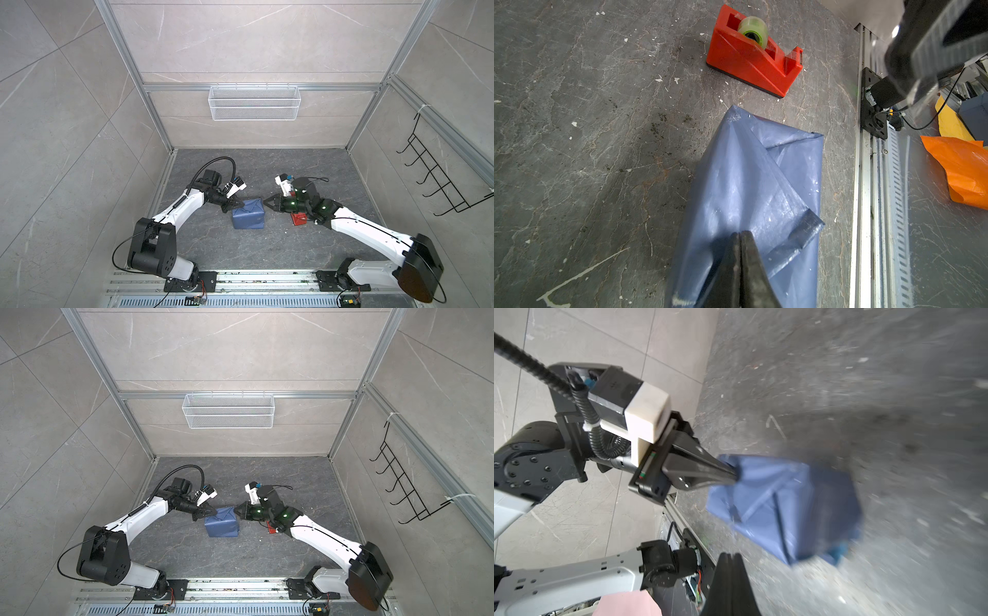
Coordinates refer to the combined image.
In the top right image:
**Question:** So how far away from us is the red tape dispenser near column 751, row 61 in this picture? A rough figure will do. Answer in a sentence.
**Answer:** The picture puts the red tape dispenser near column 751, row 61 at a depth of 11 inches.

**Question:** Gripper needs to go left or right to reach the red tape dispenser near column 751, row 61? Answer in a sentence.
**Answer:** Horizontally, the red tape dispenser near column 751, row 61 is offset from the gripper to the right.

